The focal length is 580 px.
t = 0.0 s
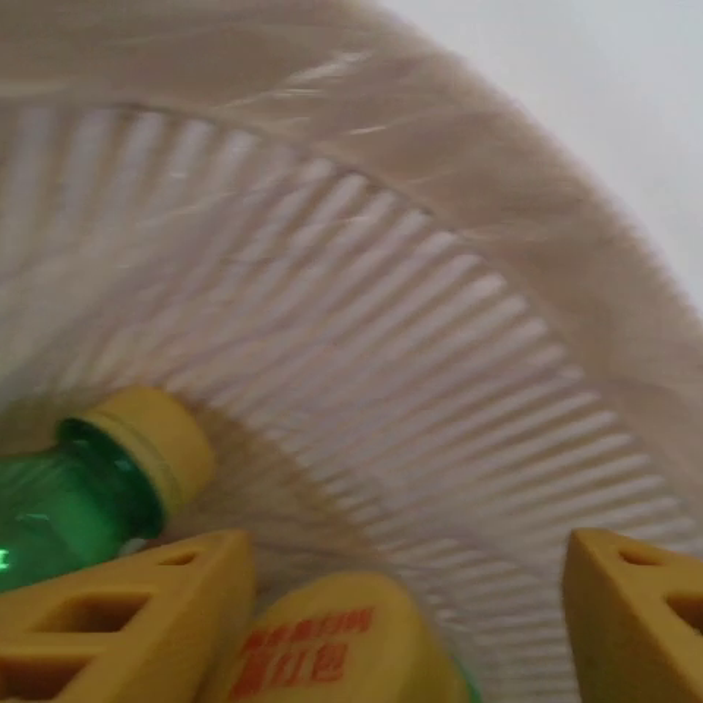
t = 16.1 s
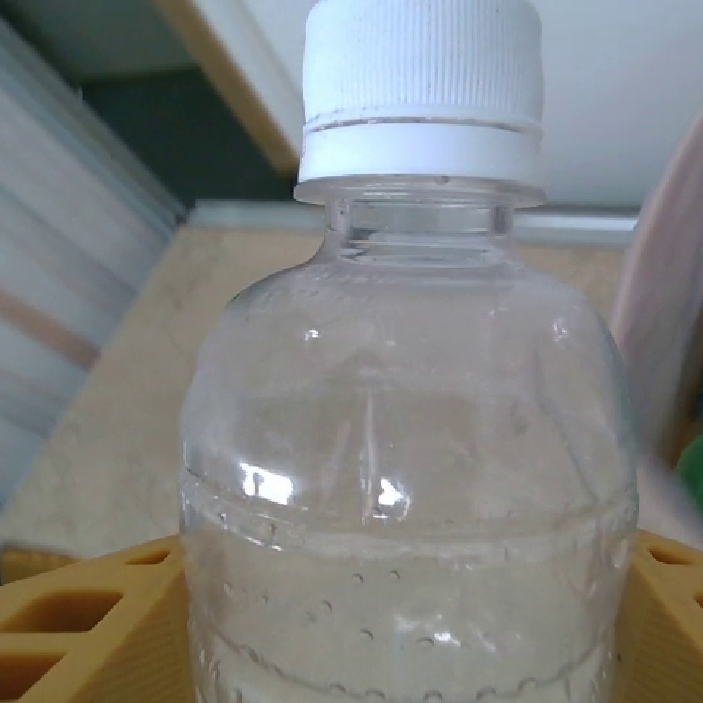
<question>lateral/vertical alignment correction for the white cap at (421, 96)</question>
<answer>right by 0.1 in, up by 2.7 in</answer>
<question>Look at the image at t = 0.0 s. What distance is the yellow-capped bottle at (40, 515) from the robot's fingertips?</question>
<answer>around 2.6 in</answer>
